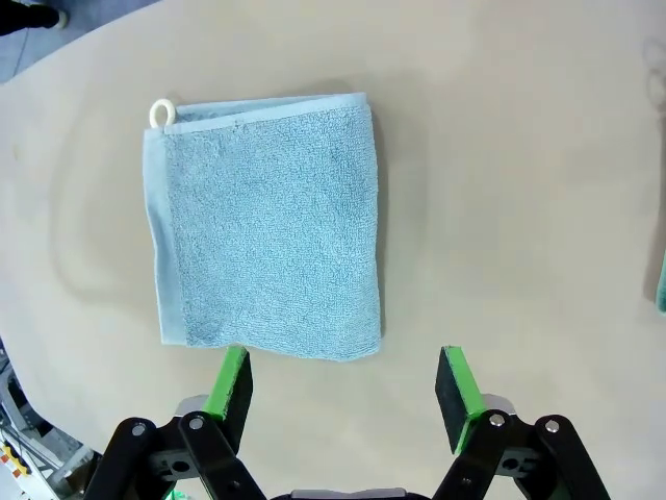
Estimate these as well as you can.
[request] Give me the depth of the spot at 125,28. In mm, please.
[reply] The camera is 255 millimetres from the spot at 125,28.
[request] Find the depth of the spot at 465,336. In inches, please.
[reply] 10.3 inches, roughly.
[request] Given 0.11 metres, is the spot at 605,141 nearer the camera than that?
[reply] No
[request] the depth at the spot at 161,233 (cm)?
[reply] Depth: 27.5 centimetres.
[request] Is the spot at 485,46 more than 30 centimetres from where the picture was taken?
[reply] No
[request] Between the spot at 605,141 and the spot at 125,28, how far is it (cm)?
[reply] Straight line: 39.0 centimetres.
